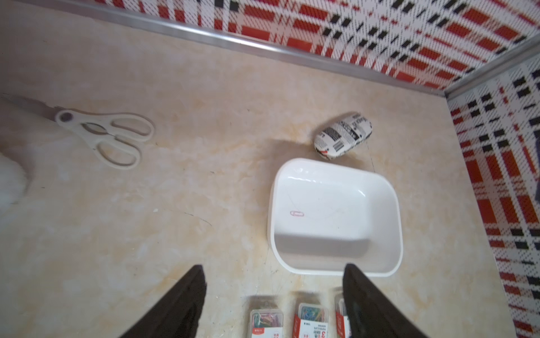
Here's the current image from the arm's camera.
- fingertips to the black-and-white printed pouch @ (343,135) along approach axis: 31.6 cm
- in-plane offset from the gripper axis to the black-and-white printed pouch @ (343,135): 14.7 cm right, 3.6 cm down
